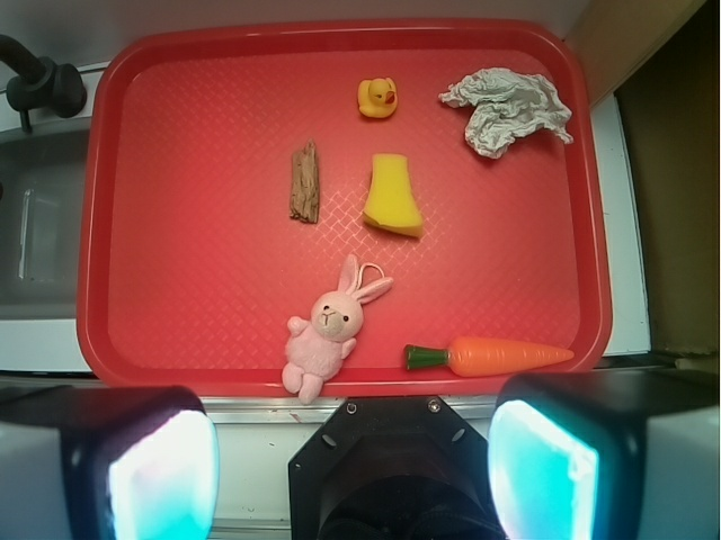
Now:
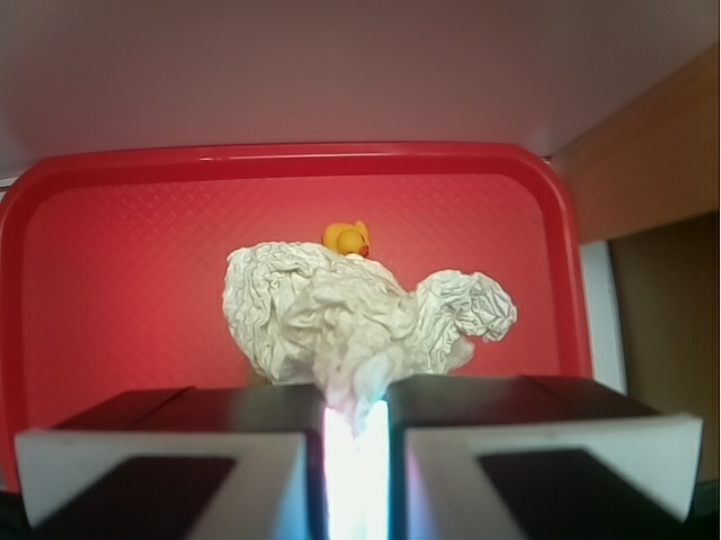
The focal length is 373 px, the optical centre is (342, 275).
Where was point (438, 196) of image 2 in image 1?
[459, 66]
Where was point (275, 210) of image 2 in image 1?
[317, 78]
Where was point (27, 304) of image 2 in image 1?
[114, 151]
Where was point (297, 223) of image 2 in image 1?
[335, 87]
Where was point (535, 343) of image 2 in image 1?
[546, 192]
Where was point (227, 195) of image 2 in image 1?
[277, 67]
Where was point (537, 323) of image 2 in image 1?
[549, 175]
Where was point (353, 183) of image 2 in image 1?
[383, 57]
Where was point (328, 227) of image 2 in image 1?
[361, 83]
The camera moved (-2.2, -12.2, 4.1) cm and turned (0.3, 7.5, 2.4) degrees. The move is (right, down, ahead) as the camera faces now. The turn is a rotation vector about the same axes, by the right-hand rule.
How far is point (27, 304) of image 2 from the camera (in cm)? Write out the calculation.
In image 1: (114, 151)
Lens distortion: too large to triangulate
Depth ≈ 25.3 cm
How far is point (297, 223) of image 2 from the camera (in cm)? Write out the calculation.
In image 1: (335, 87)
Lens distortion: small
Corrected for the turn = (335, 87) rotated by (-0.3, -7.5, -2.4) degrees = (278, 89)
Disparity in y = 89 - 223 = -134 px
Pixels from centre = 89 - 275 = -186 px
Depth = (focal length × move down - pixels from centre × move ahead) / disparity = (373 × (-12.2) - (-186) × 4.1) / (-134) = (-4550.6 - (-762.6)) / (-134) = -3788 / (-134) = 28.3 cm
